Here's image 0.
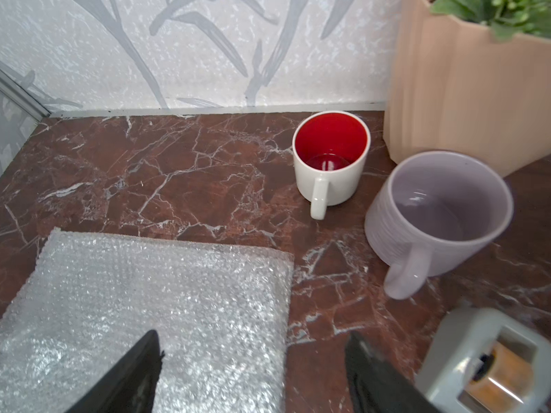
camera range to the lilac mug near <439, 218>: 302 millimetres
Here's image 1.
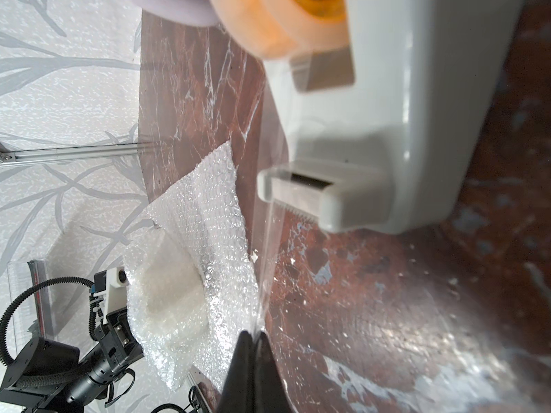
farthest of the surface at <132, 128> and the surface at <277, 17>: The surface at <132, 128>
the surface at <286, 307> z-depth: 168 millimetres
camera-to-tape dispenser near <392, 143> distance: 60 millimetres
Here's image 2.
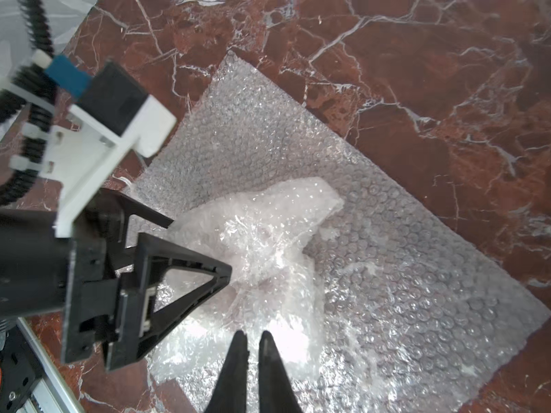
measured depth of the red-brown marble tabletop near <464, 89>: 266 millimetres
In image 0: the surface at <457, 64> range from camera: 187 millimetres
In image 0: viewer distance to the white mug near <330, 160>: 344 millimetres
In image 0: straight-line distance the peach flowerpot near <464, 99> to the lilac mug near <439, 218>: 142 millimetres
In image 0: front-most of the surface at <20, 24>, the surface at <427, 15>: The surface at <427, 15>
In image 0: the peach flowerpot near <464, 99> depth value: 203 millimetres
